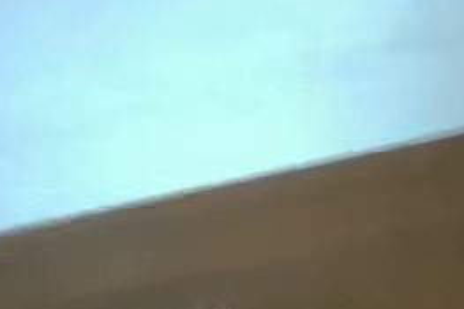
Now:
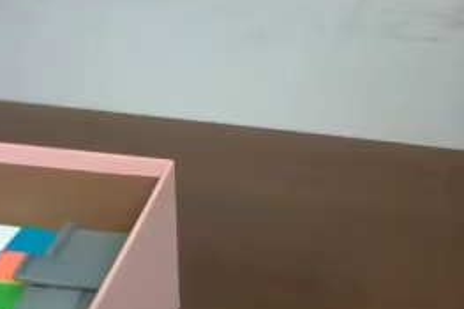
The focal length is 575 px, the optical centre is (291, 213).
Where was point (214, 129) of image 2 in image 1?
[224, 191]
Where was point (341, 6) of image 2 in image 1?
[293, 65]
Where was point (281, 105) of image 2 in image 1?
[271, 152]
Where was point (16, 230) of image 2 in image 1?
out of view
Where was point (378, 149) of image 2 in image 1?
[362, 163]
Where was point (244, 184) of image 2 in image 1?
[267, 246]
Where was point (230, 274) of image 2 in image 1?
out of view
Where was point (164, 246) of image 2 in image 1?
out of view
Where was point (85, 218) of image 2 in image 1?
out of view
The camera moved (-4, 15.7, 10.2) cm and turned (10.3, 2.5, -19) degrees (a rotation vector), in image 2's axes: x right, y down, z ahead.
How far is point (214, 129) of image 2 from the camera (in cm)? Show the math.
Same point in image 1: (224, 191)
Lens distortion: small
With the camera's turn undone = (224, 191) rotated by (-10.3, -2.5, 19) degrees = (192, 268)
Shift in y = 268 − 129 = 139 px
Pixels from centre = 268 − 213 = 55 px
Depth = (focal length × move down − pixels from centre × move ahead) ÷ shift = (575 × 15.7 − 55 × 10.2) ÷ 139 = (9027.5 − 561) ÷ 139 = 8466.5 ÷ 139 = 60.9 cm
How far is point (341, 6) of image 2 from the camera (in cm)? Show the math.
Same point in image 1: (293, 65)
Lens distortion: small
With the camera's turn undone = (293, 65) rotated by (-10.3, -2.5, 19) degrees = (299, 174)
Shift in y = 174 − 6 = 168 px
Pixels from centre = 174 − 213 = -39 px
Depth = (focal length × move down − pixels from centre × move ahead) ÷ shift = (575 × 15.7 − (-39) × 10.2) ÷ 168 = (9027.5 − (-397.8)) ÷ 168 = 9425.3 ÷ 168 = 56.1 cm
